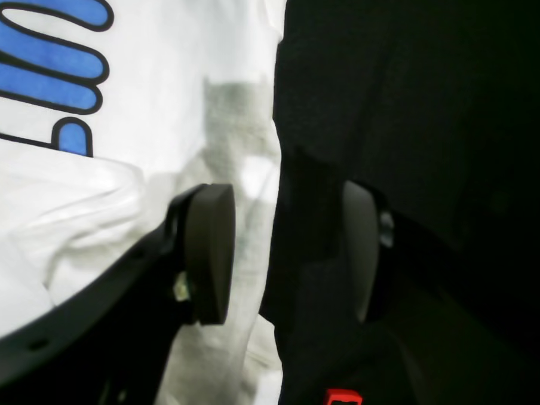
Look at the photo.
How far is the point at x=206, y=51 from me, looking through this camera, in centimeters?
20.2 centimeters
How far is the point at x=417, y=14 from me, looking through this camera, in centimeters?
24.3 centimeters
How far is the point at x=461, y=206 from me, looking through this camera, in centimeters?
27.0 centimeters
